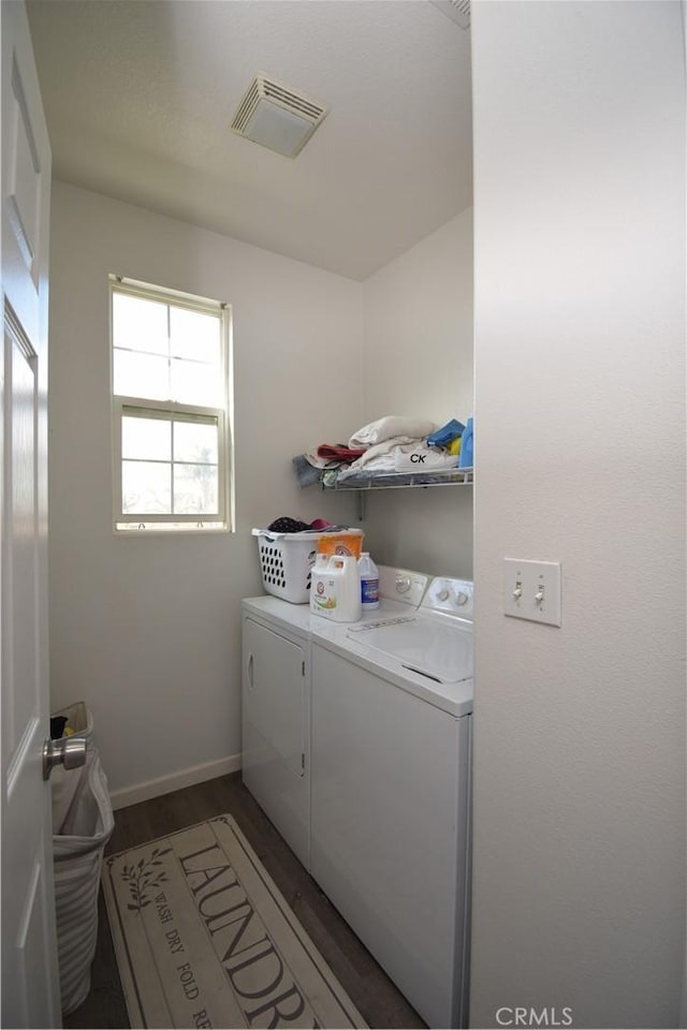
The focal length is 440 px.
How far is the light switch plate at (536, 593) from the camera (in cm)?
90.4
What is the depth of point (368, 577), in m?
1.957
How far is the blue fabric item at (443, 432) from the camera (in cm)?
185.8
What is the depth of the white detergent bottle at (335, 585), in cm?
175.0
